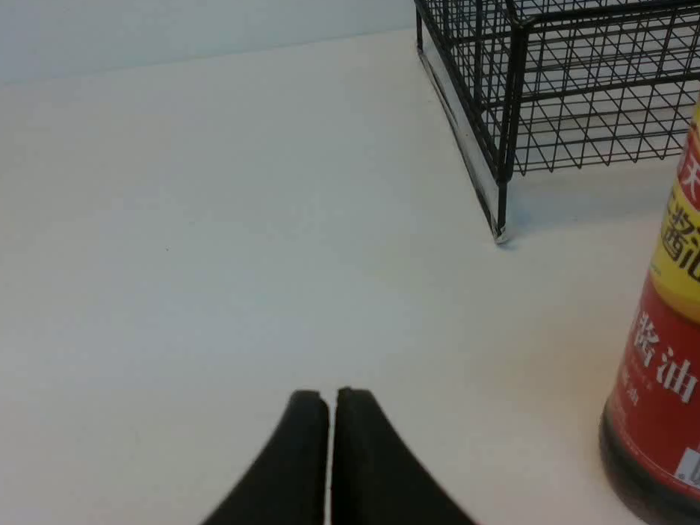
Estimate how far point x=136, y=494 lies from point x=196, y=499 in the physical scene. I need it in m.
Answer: About 0.027 metres.
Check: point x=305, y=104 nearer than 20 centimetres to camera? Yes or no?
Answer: No
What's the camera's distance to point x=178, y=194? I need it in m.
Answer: Somewhere near 0.452 metres.
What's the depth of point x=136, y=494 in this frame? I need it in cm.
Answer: I'd say 28.6 centimetres.
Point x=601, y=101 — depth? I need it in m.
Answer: It's about 0.475 metres away.
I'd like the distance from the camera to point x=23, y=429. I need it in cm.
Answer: Maybe 31.8 centimetres.
